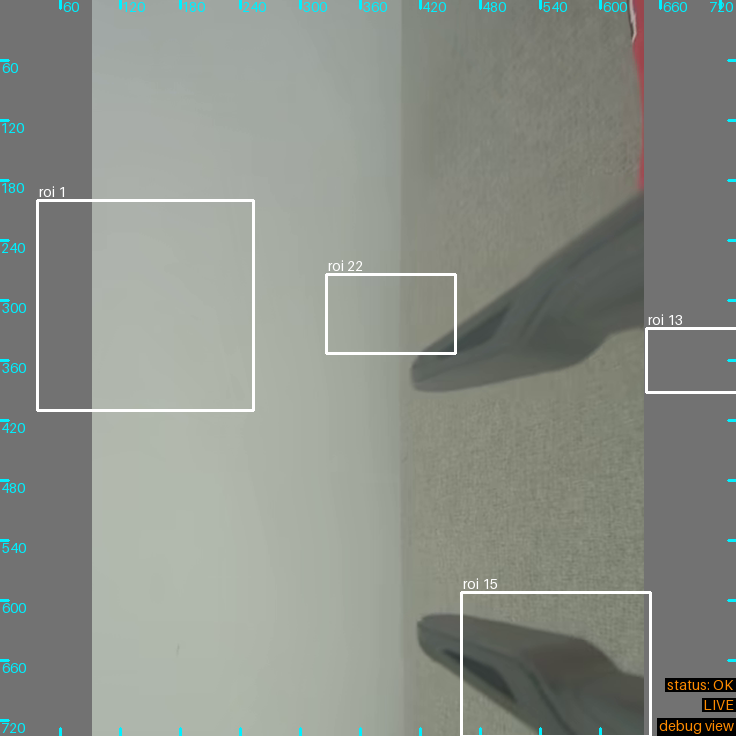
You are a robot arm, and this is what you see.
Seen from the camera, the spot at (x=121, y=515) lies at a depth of 21.4 inches.
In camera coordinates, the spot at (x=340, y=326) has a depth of 28.0 inches.
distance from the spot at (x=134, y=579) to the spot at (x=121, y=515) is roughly 2.5 inches
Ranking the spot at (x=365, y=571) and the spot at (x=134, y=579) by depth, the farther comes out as the spot at (x=365, y=571).
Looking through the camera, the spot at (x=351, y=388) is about 27.3 inches away.
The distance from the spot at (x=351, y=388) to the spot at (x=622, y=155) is 16.9 inches.
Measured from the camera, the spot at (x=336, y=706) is 22.6 inches away.
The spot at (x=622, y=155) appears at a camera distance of 12.4 inches.
